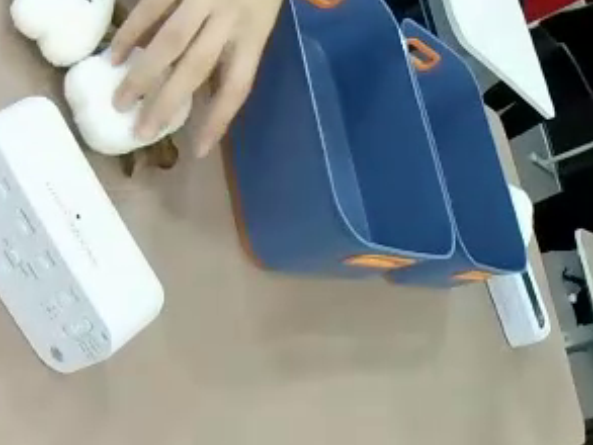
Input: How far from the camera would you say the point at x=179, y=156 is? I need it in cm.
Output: 52.4 centimetres
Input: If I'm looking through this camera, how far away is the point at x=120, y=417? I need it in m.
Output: 0.419 metres
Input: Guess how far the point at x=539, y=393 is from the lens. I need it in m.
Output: 0.980 metres
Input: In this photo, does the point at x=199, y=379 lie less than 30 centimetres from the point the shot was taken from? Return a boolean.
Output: false
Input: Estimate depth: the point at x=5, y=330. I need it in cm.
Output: 37.7 centimetres
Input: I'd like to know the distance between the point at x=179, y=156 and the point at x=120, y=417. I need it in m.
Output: 0.193 metres
